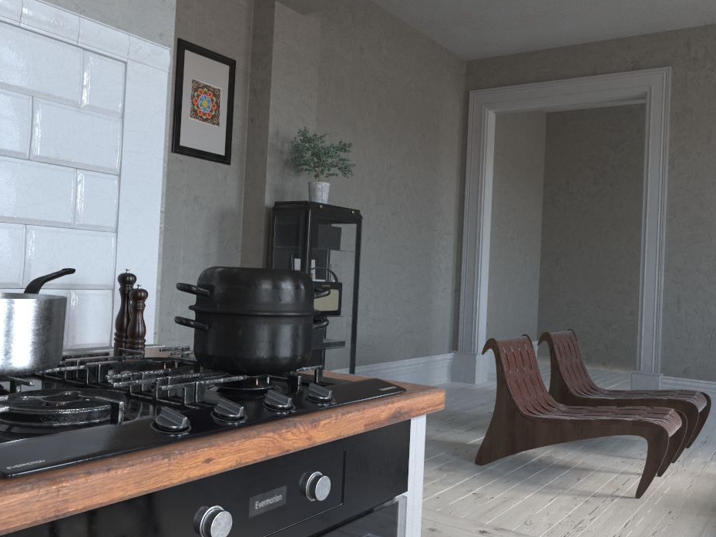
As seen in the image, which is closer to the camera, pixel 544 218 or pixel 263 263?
pixel 263 263

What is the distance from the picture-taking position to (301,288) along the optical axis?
97 centimetres

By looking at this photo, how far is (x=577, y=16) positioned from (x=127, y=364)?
221 inches

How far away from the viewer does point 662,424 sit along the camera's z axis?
3329mm

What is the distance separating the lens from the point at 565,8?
218 inches

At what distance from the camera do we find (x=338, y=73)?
5298 mm

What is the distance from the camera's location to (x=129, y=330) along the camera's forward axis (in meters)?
1.29

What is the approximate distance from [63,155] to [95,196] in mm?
102

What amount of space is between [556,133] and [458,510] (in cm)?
678

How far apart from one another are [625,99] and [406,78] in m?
2.02

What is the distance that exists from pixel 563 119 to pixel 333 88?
15.0 ft

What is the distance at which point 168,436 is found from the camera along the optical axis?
0.69m

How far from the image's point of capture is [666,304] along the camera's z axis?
5780 millimetres

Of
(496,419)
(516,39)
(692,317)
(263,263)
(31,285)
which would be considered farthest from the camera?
(516,39)

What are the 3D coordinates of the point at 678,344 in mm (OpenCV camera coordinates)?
(2735, 645, 5709)

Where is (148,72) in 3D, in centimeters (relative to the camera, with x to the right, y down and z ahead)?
(-45, -42, 150)

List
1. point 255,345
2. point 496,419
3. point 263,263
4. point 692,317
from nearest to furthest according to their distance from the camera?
1. point 255,345
2. point 496,419
3. point 263,263
4. point 692,317

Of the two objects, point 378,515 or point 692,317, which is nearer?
point 378,515

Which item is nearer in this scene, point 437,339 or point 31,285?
point 31,285

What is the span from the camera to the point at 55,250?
4.40 feet

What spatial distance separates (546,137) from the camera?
29.2 ft

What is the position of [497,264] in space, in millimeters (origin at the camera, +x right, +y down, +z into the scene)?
(1610, -45, 7809)

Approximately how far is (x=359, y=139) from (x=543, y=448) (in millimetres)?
2787
